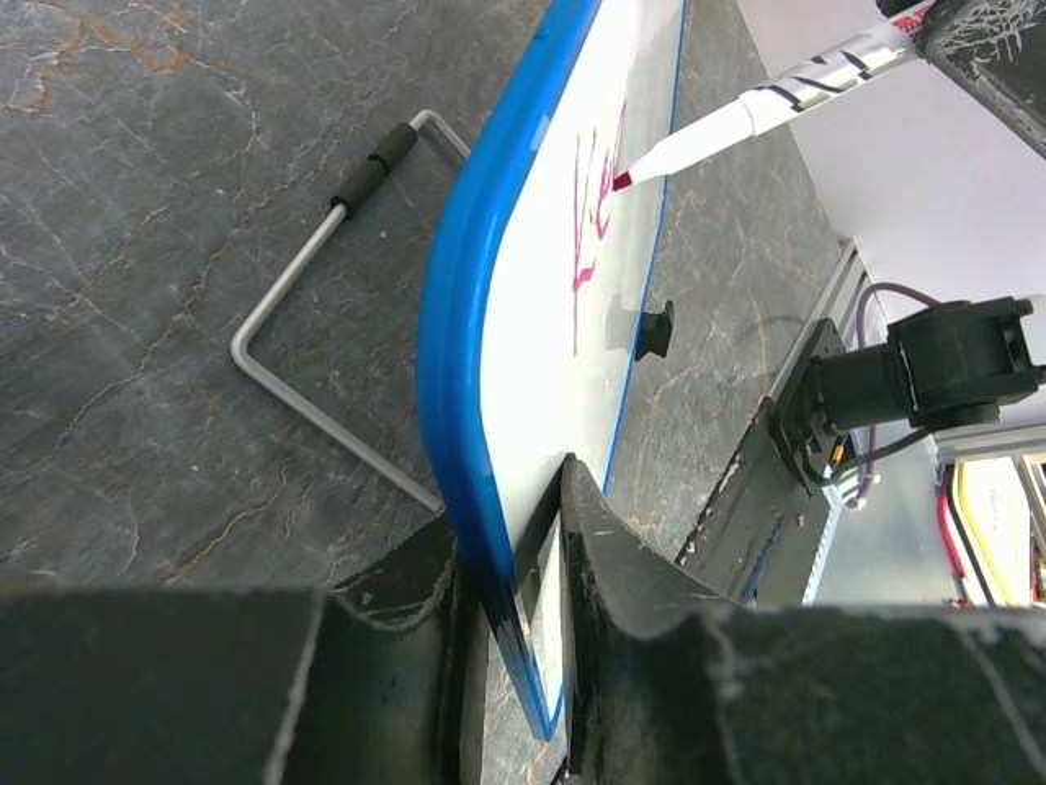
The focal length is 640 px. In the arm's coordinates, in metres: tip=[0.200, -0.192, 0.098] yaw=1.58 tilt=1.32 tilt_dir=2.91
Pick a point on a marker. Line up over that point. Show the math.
Marker: pixel (885, 48)
Where the gripper would land: (335, 526)
Error right in the image ≈ 0.028 m
Error up in the image ≈ 0.083 m
Image right, in the arm's axes = (cos(yaw), sin(yaw)) = (cos(1.58), sin(1.58)) = (-0.009, 1.000)
Image up, in the arm's axes = (-sin(yaw), cos(yaw)) = (-1.000, -0.009)
Move = error right × image right + error up × image up = 0.028 × (-0.009, 1.000) + 0.083 × (-1.000, -0.009) = (-0.083, 0.027) m
Goal = tip + move = (0.200, -0.192) + (-0.083, 0.027) = (0.117, -0.165) m
Distance to move = √((-0.083)² + 0.027²) = 0.087 m
Lined up before the move (within 0.02 m)? 0.087 ≥ 0.02, so no
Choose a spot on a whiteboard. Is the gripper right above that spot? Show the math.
Whiteboard: pixel (543, 254)
Where the gripper would land: (335, 526)
Error right in the image ≈ -0.048 m, after correcting for the viewing angle (in raw pixels, the point is right of the landing spot)
Error up in the image ≈ 0.012 m
Image right, in the arm's axes = (cos(yaw), sin(yaw)) = (cos(1.58), sin(1.58)) = (-0.009, 1.000)
Image up, in the arm's axes = (-sin(yaw), cos(yaw)) = (-1.000, -0.009)
Move = error right × image right + error up × image up = -0.048 × (-0.009, 1.000) + 0.012 × (-1.000, -0.009) = (-0.012, -0.048) m
Goal = tip + move = (0.200, -0.192) + (-0.012, -0.048) = (0.188, -0.240) m
Distance to move = √((-0.012)² + (-0.048)²) = 0.049 m
Lined up (within 0.02 m)? 0.049 ≥ 0.02, so no
